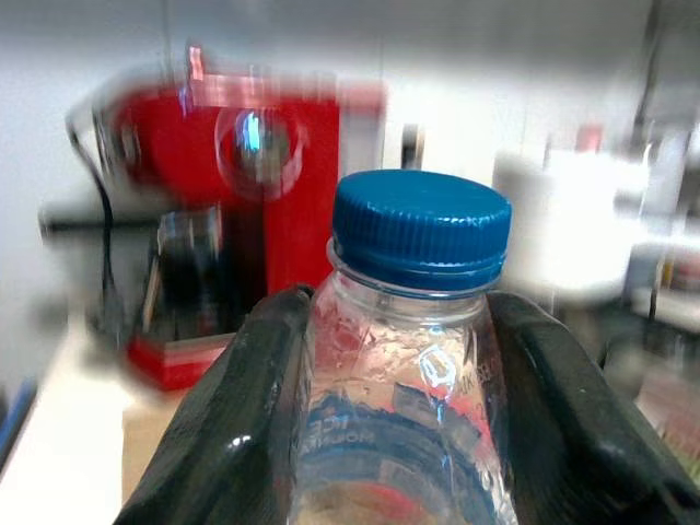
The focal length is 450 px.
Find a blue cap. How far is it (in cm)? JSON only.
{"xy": [423, 230], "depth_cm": 6.7}
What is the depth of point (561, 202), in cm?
53.2
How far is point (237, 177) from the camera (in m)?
0.372
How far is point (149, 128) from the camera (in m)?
0.342
